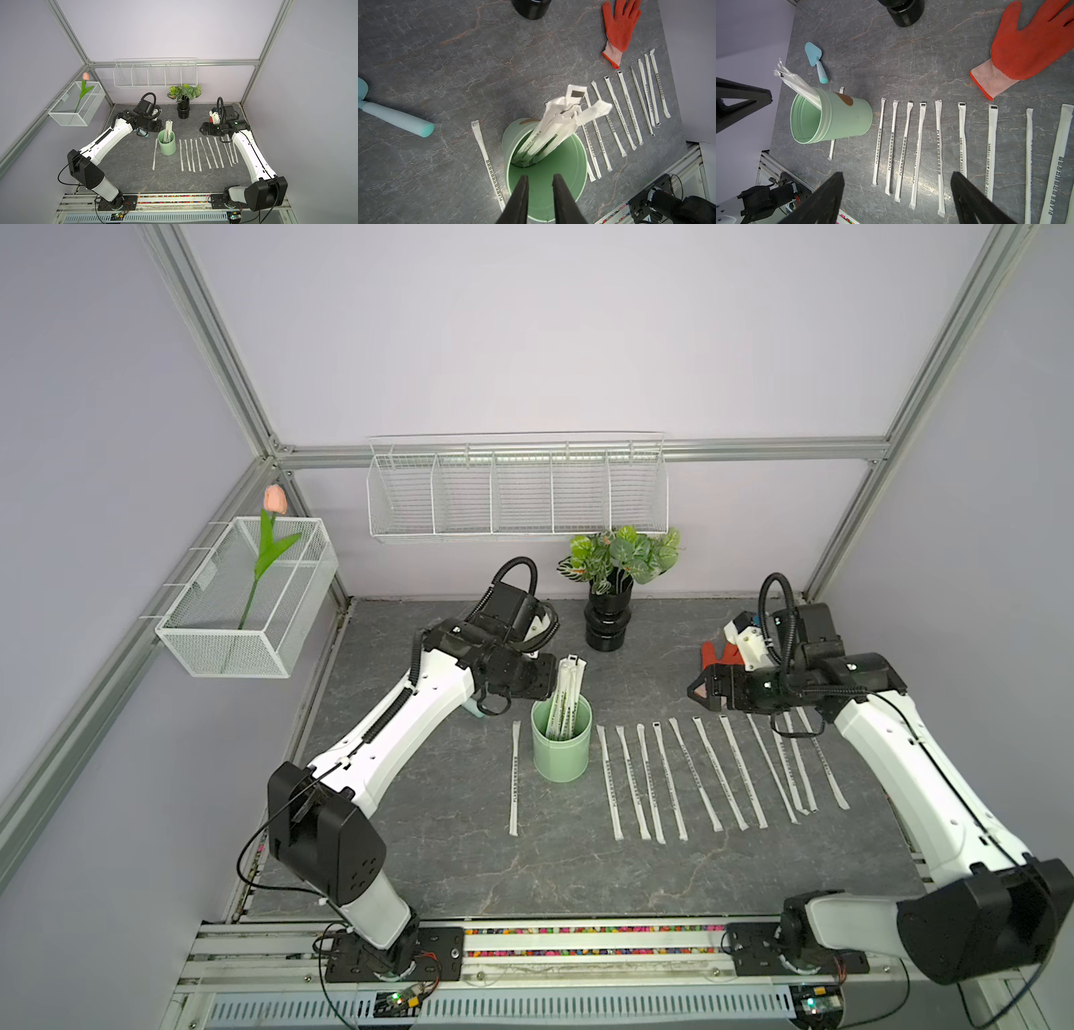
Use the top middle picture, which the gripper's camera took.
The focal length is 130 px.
Query: Estimate the distance from the camera to the cup located at (567, 165).
A: 0.377 m B: 0.197 m
Result: B: 0.197 m
Query: does the tool need to go right to center on the cup located at (567, 165)
A: No B: Yes
Result: B: Yes
